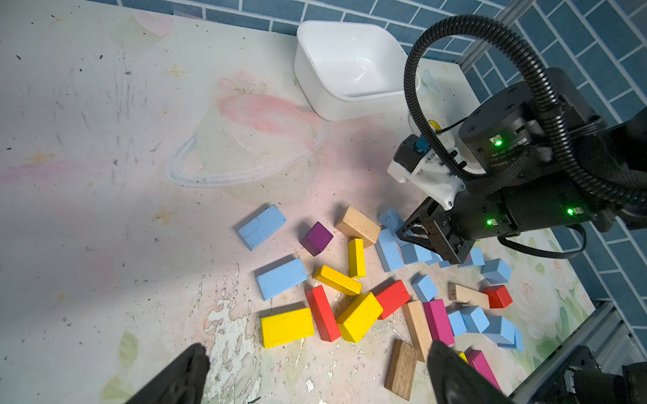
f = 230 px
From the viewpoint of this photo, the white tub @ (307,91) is 40.1 cm away.
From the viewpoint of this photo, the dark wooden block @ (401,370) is 29.6 cm away.
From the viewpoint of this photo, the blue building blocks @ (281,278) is 28.2 cm away.
